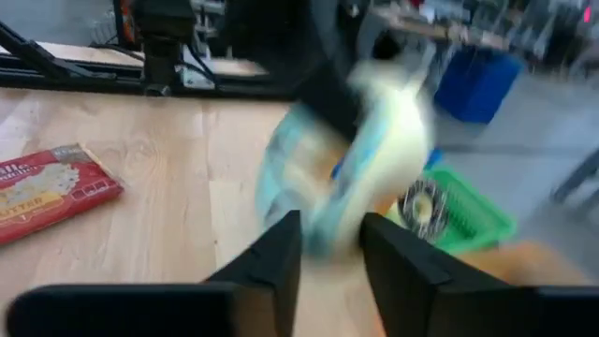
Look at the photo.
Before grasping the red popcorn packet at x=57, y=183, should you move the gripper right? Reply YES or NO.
NO.
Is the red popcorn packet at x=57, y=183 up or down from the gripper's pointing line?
down
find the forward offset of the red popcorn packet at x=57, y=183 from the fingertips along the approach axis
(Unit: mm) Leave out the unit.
170
